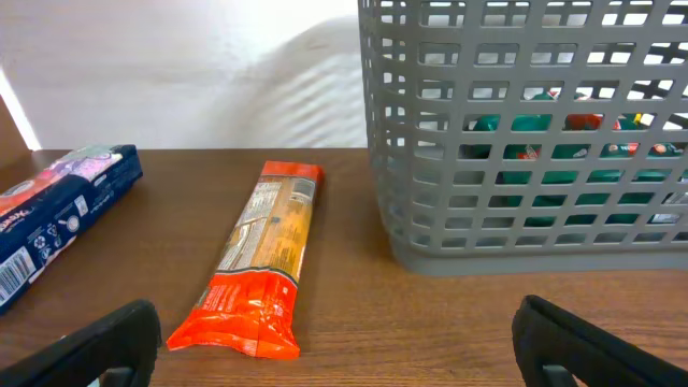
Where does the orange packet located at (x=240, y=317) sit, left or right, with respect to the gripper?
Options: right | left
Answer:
left
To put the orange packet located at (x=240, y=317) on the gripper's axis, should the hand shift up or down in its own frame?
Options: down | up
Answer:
down
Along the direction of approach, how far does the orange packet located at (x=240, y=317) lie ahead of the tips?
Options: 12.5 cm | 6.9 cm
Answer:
12.5 cm
